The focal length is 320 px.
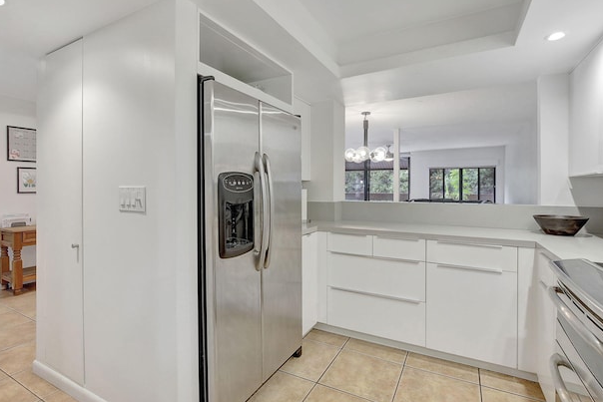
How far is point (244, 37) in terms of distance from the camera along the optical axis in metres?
1.82

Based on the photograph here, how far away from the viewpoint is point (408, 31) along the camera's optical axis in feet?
7.41

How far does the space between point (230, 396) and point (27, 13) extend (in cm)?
211

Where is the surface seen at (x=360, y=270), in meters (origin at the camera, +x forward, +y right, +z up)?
(2.48, 0.46, -0.54)

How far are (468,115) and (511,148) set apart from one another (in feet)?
12.2

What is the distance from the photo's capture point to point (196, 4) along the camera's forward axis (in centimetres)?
150

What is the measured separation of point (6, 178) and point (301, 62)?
3767 millimetres

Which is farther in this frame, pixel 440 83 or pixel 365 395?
pixel 440 83

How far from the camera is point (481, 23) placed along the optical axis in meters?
2.06

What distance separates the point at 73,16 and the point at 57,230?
1.19m

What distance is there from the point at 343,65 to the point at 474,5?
0.90 metres

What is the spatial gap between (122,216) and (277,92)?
4.54ft

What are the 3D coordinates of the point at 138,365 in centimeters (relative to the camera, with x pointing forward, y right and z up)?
(154, -80, -80)

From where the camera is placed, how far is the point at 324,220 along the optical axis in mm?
3107

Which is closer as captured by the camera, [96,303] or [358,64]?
[96,303]

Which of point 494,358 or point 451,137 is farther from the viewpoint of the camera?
point 451,137

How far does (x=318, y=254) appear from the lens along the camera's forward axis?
2629 mm

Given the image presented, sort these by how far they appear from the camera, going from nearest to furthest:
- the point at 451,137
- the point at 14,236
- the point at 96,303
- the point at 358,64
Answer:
1. the point at 96,303
2. the point at 358,64
3. the point at 14,236
4. the point at 451,137

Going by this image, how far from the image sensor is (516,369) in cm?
204

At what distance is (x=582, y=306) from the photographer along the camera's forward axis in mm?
1074

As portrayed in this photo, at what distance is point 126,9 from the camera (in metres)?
1.49

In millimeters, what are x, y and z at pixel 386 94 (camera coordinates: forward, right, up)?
(2907, 767, 964)

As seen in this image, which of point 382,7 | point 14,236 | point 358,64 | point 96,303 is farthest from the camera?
point 14,236
